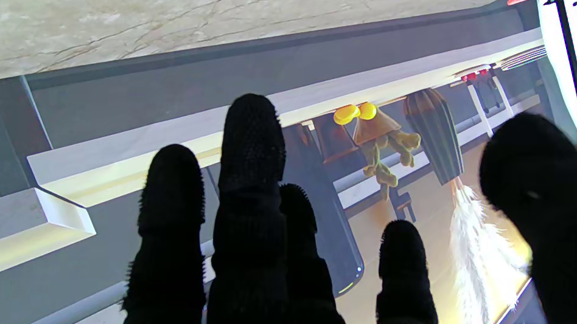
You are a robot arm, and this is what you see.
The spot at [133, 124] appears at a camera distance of 402 millimetres.
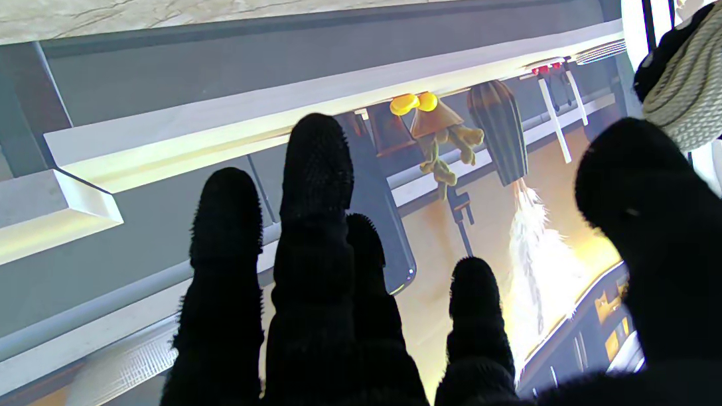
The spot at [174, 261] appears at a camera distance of 376 millimetres.
